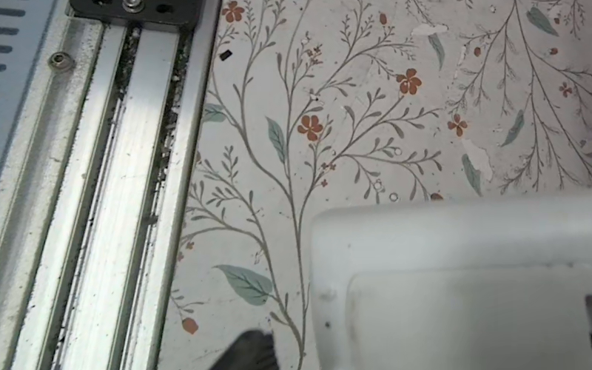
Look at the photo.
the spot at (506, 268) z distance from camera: 10.8cm
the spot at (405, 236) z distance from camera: 12.2cm
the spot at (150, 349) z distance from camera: 30.7cm
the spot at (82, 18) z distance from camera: 34.2cm
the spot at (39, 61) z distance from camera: 33.4cm
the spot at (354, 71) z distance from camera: 34.8cm
